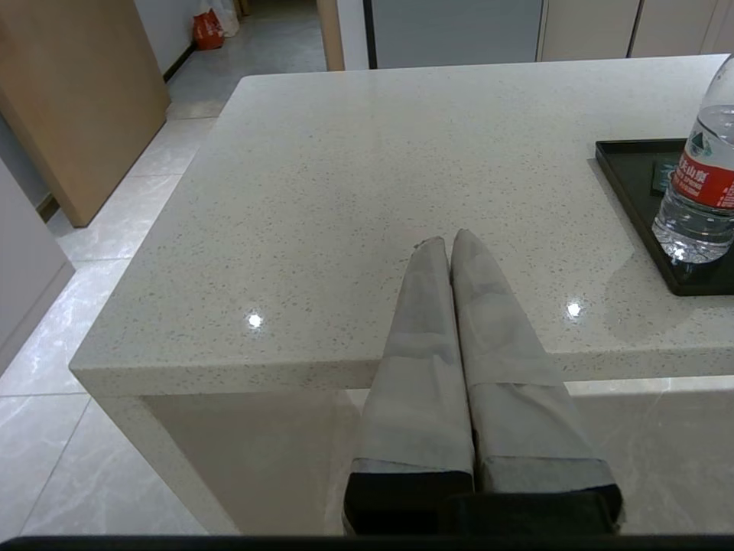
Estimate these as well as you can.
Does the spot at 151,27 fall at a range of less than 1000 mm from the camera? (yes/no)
no
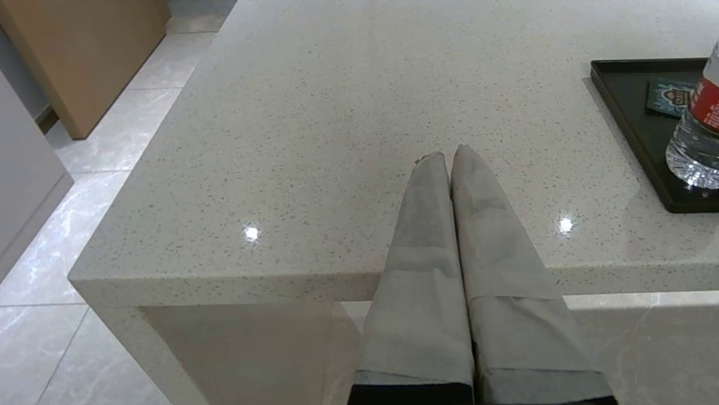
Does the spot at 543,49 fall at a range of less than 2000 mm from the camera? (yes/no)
yes
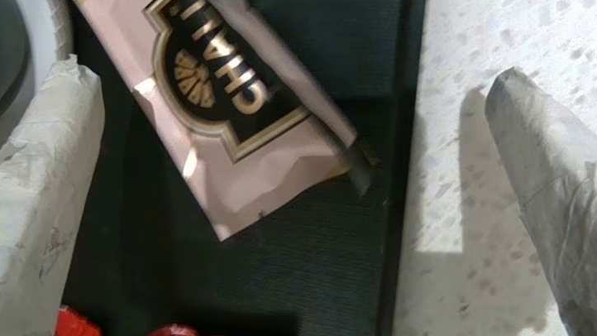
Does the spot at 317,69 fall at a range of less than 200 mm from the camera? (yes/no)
yes
